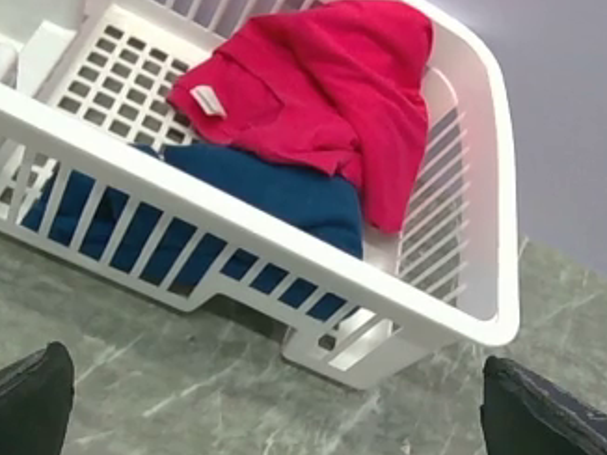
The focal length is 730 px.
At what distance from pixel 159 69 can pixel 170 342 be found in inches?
9.70

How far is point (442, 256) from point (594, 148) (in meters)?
0.24

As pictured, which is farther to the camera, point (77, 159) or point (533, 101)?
point (533, 101)

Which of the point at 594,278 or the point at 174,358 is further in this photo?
the point at 594,278

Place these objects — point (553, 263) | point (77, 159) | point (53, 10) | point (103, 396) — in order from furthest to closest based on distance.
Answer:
point (553, 263) → point (53, 10) → point (103, 396) → point (77, 159)

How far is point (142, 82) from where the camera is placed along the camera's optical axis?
0.60 m

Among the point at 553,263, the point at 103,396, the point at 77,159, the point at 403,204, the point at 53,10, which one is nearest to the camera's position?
the point at 77,159

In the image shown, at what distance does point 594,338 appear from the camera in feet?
2.33

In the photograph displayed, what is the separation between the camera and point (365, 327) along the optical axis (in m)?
0.45

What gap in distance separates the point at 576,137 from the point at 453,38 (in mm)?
159

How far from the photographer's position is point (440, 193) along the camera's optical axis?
0.58 m

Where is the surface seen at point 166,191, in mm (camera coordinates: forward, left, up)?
(369, 69, 18)

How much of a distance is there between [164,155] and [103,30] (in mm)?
173

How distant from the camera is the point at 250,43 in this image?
60.6 cm

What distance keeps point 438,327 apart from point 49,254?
0.843 feet

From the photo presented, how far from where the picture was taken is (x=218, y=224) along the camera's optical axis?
0.38 meters

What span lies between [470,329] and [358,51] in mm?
262

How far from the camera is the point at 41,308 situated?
1.497 ft

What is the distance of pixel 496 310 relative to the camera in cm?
43.6

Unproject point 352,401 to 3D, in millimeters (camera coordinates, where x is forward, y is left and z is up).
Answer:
(529, -36, -128)

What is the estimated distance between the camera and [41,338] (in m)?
0.45

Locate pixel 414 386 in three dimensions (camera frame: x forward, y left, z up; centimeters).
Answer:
(56.4, -8.7, -12.5)
